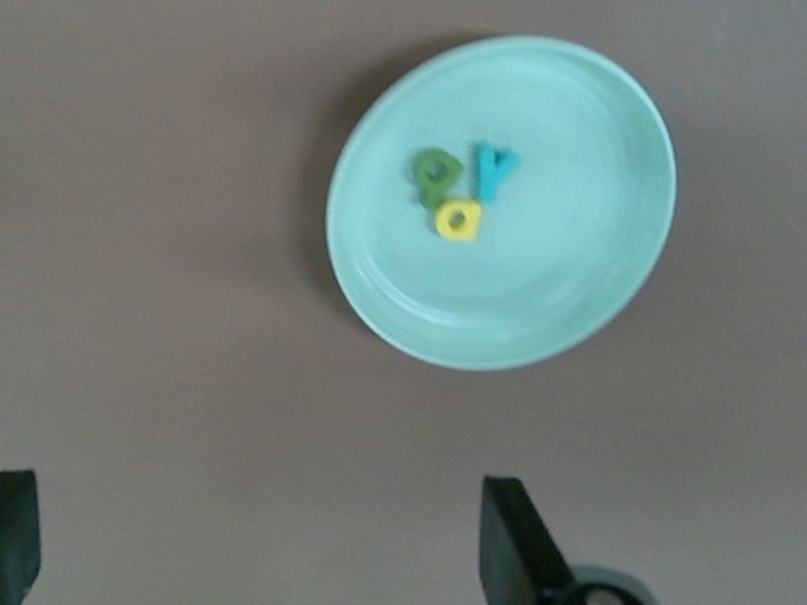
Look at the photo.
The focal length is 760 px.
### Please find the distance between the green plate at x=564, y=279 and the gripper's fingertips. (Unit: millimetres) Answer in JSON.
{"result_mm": 342}

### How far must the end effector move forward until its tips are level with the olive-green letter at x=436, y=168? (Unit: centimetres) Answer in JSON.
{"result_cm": 27}

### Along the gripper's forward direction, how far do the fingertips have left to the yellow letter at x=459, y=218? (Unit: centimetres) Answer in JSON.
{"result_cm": 28}

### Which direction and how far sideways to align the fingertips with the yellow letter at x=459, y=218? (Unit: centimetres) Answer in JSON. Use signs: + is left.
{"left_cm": -10}

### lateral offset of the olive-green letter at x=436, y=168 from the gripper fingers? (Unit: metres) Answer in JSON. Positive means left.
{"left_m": -0.08}

